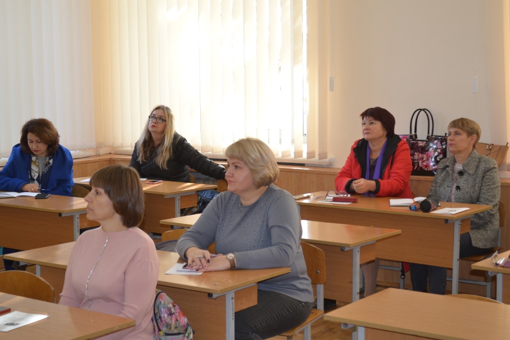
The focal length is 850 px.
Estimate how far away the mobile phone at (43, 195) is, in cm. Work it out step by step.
Edges: (35, 195), (50, 195)
Actual size across the view ≈ 10.0 cm
Size in pixels = 50 - 35 = 15 px
Depth = focal length * actual size / size in pixels = 850 * 10.0 / 15 = 566.7 cm
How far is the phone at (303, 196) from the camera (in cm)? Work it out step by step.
Edges: (294, 197), (310, 194)
Actual size across the view ≈ 10.5 cm
Size in pixels = sqrt((310 - 294)^2 + (197 - 194)^2) = 16 px
Depth = focal length * actual size / size in pixels = 850 * 10.5 / 16 = 557.8 cm
